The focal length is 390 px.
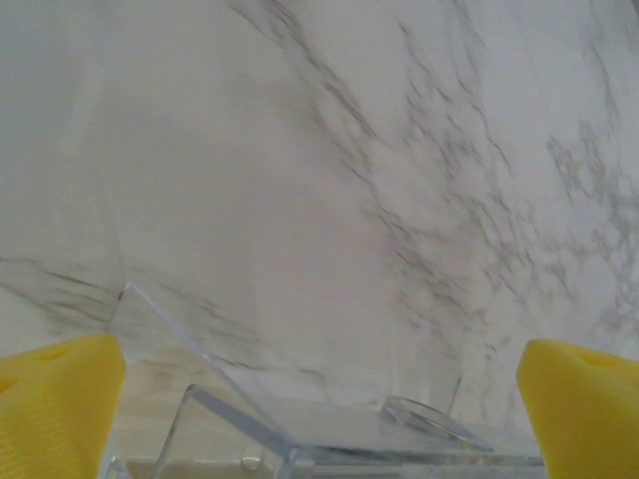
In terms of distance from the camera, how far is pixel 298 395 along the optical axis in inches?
6.54

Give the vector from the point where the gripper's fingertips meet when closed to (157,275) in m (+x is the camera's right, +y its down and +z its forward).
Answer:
(-0.054, -0.017, 0.032)

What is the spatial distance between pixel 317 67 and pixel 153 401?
13.8 cm

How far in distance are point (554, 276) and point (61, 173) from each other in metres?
0.321

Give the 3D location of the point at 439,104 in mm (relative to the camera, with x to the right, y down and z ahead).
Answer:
(63, -69, 200)

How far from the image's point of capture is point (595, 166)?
323 millimetres

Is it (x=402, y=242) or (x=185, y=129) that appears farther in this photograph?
(x=402, y=242)

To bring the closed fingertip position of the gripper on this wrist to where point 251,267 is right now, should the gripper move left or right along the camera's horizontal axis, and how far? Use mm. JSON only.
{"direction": "left", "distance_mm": 26}

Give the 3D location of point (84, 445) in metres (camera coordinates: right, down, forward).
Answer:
(-0.049, 0.043, 0.081)

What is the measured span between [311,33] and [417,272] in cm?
12.4

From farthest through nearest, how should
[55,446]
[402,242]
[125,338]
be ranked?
[402,242]
[125,338]
[55,446]

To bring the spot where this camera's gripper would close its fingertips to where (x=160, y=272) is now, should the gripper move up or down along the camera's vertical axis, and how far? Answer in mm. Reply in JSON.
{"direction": "up", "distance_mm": 18}

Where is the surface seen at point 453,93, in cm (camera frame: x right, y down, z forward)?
(7.2, -7.6, 20.5)

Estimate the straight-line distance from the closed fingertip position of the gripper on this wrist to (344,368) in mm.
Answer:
91

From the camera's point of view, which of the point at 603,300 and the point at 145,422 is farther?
the point at 603,300

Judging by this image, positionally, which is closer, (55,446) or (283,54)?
(55,446)

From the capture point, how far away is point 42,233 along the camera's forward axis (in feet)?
0.355

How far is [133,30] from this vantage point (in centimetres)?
11.6

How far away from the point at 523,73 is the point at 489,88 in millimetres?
40

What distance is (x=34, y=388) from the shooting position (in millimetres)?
68

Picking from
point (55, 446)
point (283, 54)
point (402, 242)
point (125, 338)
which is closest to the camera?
point (55, 446)

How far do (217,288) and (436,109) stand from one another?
0.462 feet

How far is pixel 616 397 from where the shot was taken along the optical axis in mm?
65

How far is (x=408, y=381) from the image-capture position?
0.683 feet

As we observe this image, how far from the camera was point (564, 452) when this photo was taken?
0.079 metres

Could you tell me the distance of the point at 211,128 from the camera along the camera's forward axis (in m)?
0.133
